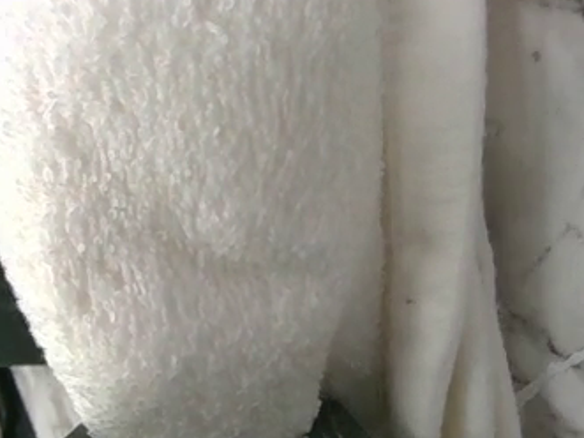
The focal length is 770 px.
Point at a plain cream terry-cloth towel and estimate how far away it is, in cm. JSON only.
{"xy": [212, 46], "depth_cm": 9.5}
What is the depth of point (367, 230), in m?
0.119
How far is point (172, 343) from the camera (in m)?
0.108
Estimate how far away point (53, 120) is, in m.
0.100
